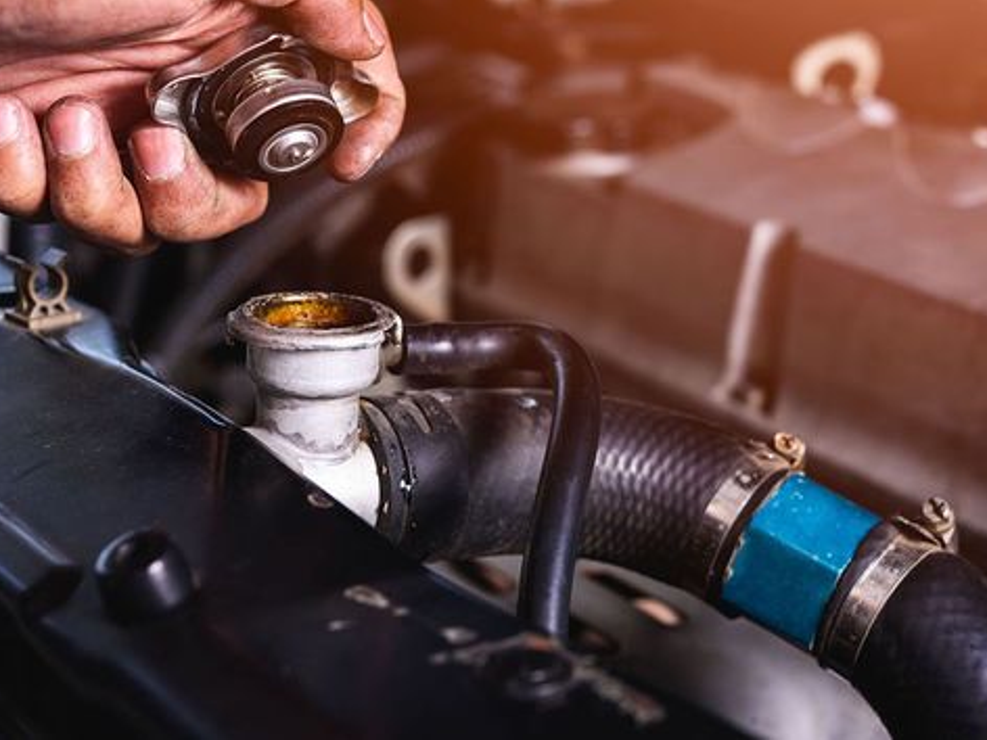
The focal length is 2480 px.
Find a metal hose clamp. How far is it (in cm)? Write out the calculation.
Pixel: (873, 592)
Opposite edges: (824, 665), (919, 525)
Apparent span = √((919 − 824)² + (665 − 525)²) = 169 px
Physical span ≈ 4.5 cm
Distance from the camera = focal length × physical span / apparent span = 2480 × 4.5 / 169 = 66.0 cm
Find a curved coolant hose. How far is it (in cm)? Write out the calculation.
Pixel: (507, 473)
Opposite edges: (381, 460), (753, 502)
Apparent span = √((753 − 381)² + (502 − 460)²) = 374 px
Physical span ≈ 10.5 cm
Distance from the camera = focal length × physical span / apparent span = 2480 × 10.5 / 374 = 69.6 cm
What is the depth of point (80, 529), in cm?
63.3
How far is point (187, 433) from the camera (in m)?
0.67
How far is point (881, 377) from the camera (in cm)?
86.4
